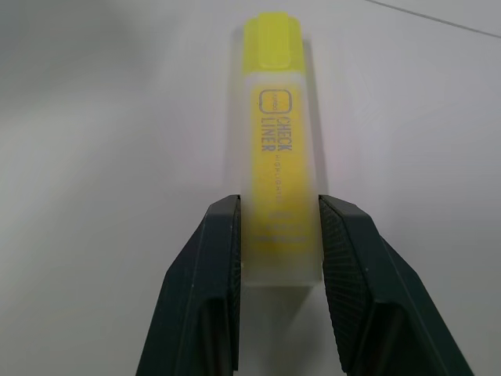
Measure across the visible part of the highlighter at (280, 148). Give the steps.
Physical span: about 2.2 cm
Edges: (243, 149), (312, 148)
Span in pixels = sqrt((312 - 243)^2 + (149 - 148)^2) = 69 px
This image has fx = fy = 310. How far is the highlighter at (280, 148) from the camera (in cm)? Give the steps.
Distance = focal length * physical span / span in pixels = 310 * 2.2 / 69 = 9.9 cm
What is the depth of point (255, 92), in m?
0.106
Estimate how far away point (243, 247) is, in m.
0.086
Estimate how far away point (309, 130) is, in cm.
10.0
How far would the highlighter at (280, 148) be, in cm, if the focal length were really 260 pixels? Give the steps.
Distance = focal length * physical span / span in pixels = 260 * 2.2 / 69 = 8.3 cm
